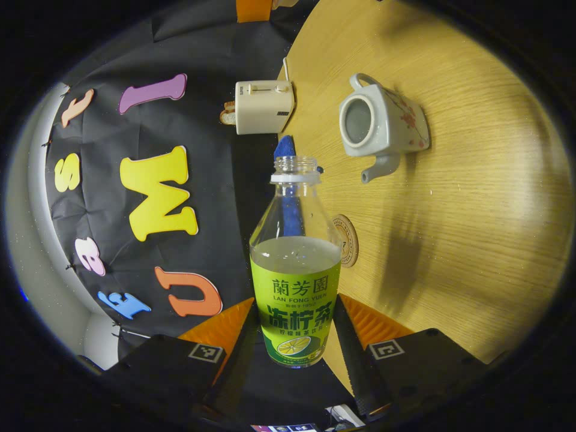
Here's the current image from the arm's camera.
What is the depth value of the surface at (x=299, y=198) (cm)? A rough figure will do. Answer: 11 cm.
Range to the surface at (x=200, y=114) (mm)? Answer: 512 mm.
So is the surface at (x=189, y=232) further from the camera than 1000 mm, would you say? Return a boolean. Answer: False
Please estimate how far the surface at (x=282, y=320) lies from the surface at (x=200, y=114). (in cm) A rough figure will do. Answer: 68 cm.
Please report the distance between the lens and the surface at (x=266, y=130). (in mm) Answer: 498 mm.
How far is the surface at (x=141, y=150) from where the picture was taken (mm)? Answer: 488 mm.
